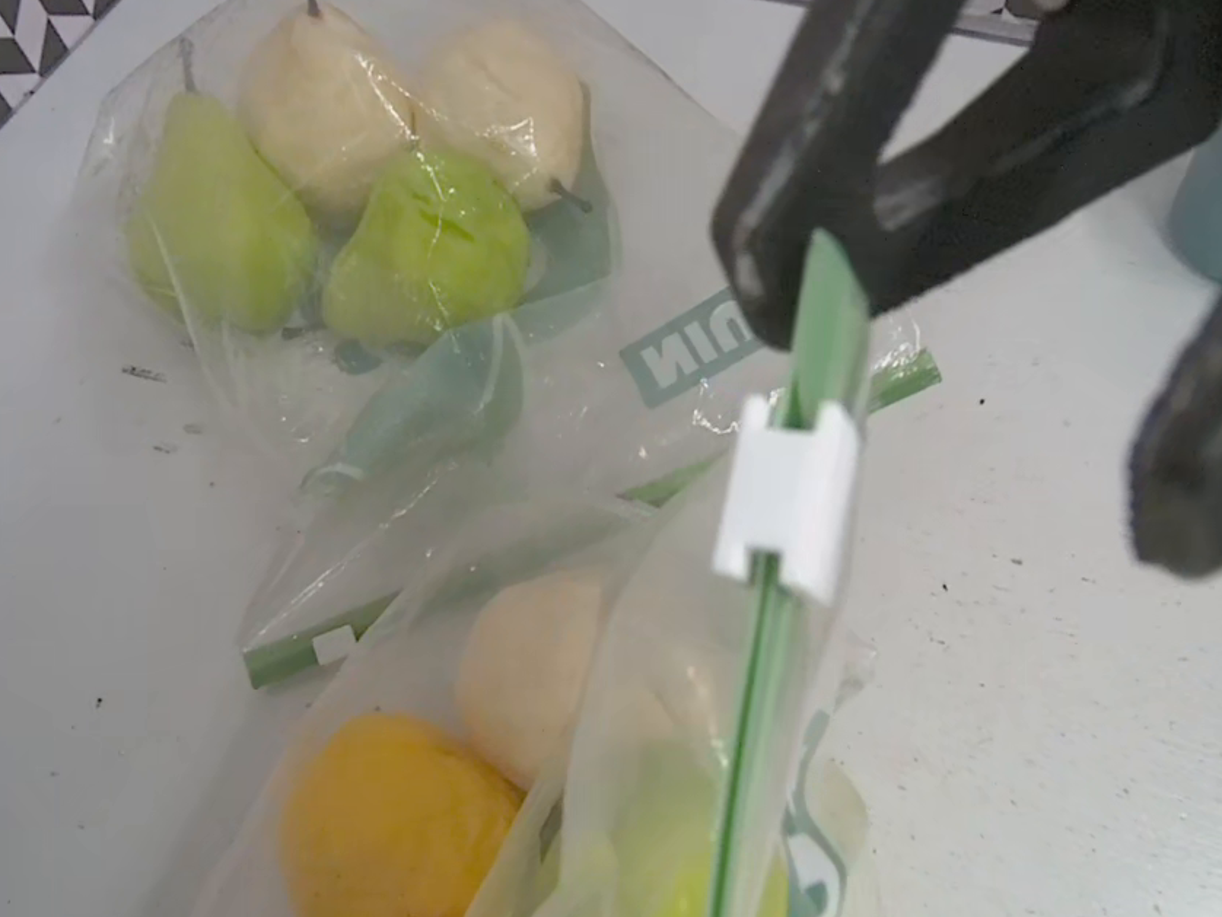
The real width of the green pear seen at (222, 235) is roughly 0.069 meters.
